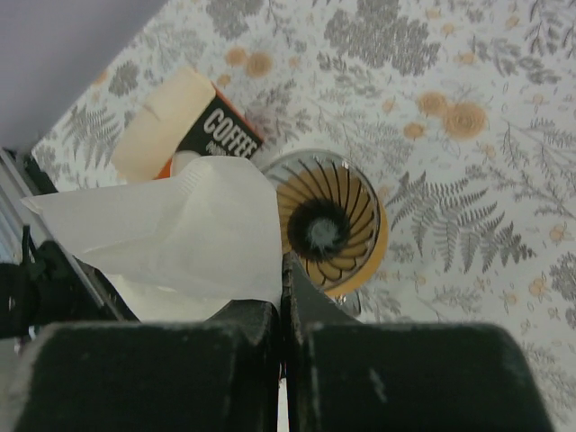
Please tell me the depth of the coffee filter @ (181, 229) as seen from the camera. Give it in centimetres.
Estimated at 12.3 centimetres.

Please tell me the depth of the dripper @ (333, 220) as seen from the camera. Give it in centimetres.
Estimated at 33.2 centimetres.

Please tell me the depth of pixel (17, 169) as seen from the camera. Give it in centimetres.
Estimated at 59.9 centimetres.

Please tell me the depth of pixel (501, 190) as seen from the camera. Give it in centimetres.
Estimated at 37.8 centimetres.

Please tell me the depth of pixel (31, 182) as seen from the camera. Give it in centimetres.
Estimated at 58.7 centimetres.

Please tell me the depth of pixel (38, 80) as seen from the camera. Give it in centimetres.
Estimated at 57.4 centimetres.

